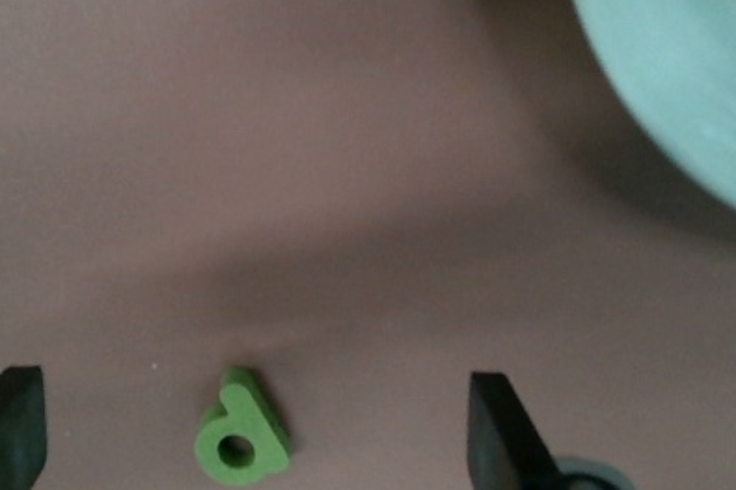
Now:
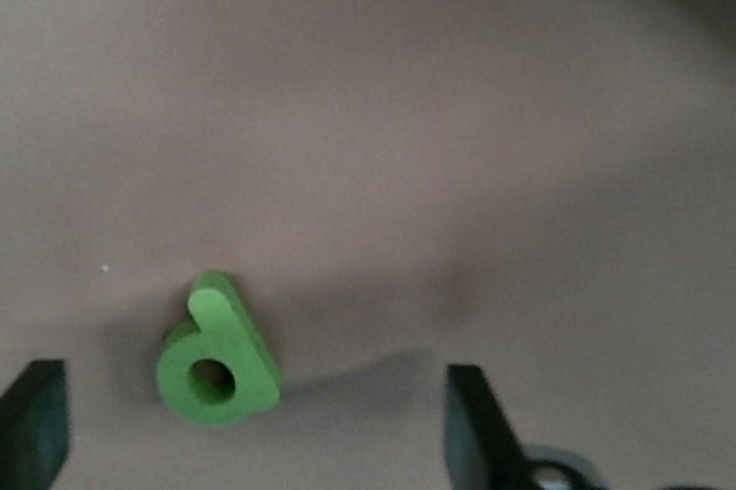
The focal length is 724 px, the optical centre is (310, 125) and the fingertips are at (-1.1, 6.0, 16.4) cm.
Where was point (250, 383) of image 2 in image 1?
[266, 451]
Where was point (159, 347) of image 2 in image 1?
[196, 426]
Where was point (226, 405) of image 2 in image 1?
[248, 468]
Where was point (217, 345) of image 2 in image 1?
[240, 424]
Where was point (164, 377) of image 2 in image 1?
[200, 449]
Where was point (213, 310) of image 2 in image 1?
[238, 398]
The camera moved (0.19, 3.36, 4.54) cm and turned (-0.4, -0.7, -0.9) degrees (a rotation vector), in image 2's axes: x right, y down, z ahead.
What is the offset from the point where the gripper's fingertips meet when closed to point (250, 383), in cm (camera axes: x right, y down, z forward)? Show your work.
In image 1: (266, 451)
Lens distortion: small
Corrected for the turn = (266, 451) rotated by (0.4, 0.7, 0.9) degrees = (270, 444)
Shift in y = 444 - 383 = 61 px
Pixels from centre = 444 - 125 = 319 px
Depth = (focal length × move down - pixels from centre × move ahead) / shift = (724 × 3.36 - 319 × 4.54) / 61 = (2432.64 - 1448.26) / 61 = 984.38 / 61 = 16.1 cm
Right of the camera = (x - centre x) × depth / focal length = (250 - 310) × 16.1 / 724 = -1.3 cm
Down from the camera = (y - centre y) × depth / focal length = (383 - 125) × 16.1 / 724 = 5.7 cm
Offset = (right, down, depth) - fingertips = (-1.3, 5.7, 16.1) - (-1.1, 6.0, 16.4) = (-0.2, -0.3, -0.3) cm
Would the fingertips close on that exact spot? yes
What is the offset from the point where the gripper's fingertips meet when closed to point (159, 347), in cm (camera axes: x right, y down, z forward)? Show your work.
In image 1: (196, 426)
Lens distortion: small
Corrected for the turn = (196, 426) rotated by (0.4, 0.7, 0.9) degrees = (201, 418)
Shift in y = 418 - 347 = 71 px
Pixels from centre = 418 - 125 = 293 px
Depth = (focal length × move down - pixels from centre × move ahead) / shift = (724 × 3.36 - 293 × 4.54) / 71 = (2432.64 - 1330.22) / 71 = 1102.42 / 71 = 15.5 cm
Right of the camera = (x - centre x) × depth / focal length = (159 - 310) × 15.5 / 724 = -3.2 cm
Down from the camera = (y - centre y) × depth / focal length = (347 - 125) × 15.5 / 724 = 4.8 cm
Offset = (right, down, depth) - fingertips = (-3.2, 4.8, 15.5) - (-1.1, 6.0, 16.4) = (-2.1, -1.2, -0.9) cm
Would the fingertips close on that exact spot? maybe
